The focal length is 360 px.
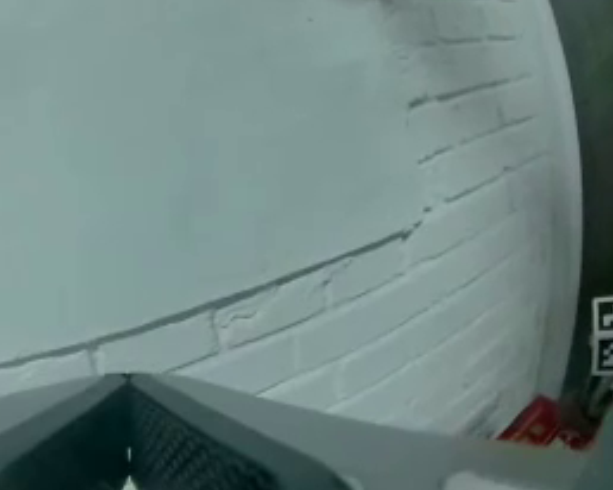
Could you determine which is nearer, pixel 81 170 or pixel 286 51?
pixel 81 170

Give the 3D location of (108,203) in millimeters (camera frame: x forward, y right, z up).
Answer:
(261, -159, 33)

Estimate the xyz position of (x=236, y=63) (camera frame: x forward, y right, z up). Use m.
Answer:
(0.302, -0.054, 0.165)

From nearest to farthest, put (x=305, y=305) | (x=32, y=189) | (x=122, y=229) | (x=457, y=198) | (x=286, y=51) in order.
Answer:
(x=32, y=189)
(x=122, y=229)
(x=286, y=51)
(x=305, y=305)
(x=457, y=198)

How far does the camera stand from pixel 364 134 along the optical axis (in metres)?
0.40

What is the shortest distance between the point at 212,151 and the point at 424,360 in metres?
0.41

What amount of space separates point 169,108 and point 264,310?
21.5 cm

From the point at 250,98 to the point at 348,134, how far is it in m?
0.12

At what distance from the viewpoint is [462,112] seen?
19.07 inches

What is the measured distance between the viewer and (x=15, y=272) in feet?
0.74

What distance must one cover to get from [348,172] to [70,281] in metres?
0.29

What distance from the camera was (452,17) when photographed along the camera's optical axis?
1.510 feet

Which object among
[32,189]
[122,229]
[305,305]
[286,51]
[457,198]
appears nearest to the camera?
[32,189]

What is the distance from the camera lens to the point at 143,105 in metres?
0.26

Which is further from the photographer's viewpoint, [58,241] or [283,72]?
[283,72]

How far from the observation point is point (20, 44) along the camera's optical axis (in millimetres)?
194

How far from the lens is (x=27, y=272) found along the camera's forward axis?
0.762ft

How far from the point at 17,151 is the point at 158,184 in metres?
0.12

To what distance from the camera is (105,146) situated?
251mm

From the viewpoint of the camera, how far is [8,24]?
0.18 m

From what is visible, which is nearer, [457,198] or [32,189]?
[32,189]

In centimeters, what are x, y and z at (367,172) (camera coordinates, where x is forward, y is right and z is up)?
(40.5, 6.7, 7.6)

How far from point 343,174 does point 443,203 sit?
167 mm
